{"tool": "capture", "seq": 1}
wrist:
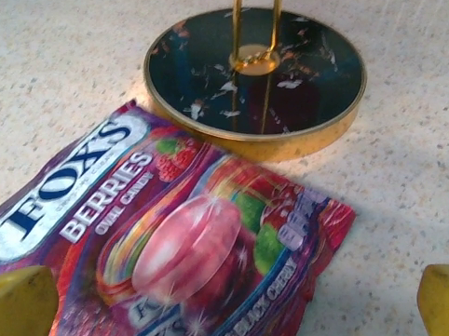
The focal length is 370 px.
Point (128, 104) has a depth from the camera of 0.221 meters.
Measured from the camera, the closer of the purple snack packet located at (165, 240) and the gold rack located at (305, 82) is the purple snack packet.
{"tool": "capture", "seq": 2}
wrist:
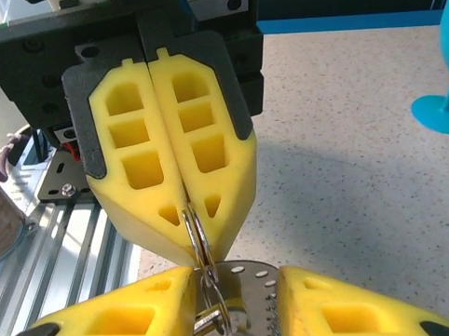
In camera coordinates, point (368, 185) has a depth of 0.384 meters.
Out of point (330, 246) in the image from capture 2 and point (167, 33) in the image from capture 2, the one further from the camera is point (330, 246) in the image from capture 2.
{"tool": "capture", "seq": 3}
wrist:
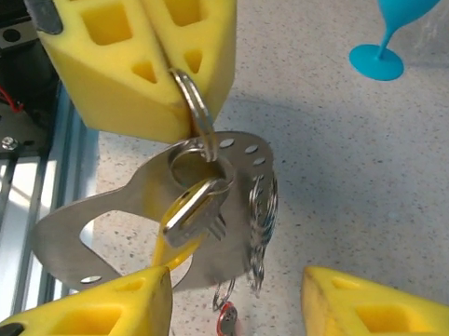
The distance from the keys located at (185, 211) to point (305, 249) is 0.252 meters.
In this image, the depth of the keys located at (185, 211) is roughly 0.100 meters.
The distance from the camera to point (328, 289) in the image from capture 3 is 0.077 meters.
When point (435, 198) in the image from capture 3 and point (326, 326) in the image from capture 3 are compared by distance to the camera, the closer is point (326, 326) in the image from capture 3.
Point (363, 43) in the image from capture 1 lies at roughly 0.301 meters from the camera.
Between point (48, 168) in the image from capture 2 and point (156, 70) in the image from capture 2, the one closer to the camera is point (156, 70) in the image from capture 2.
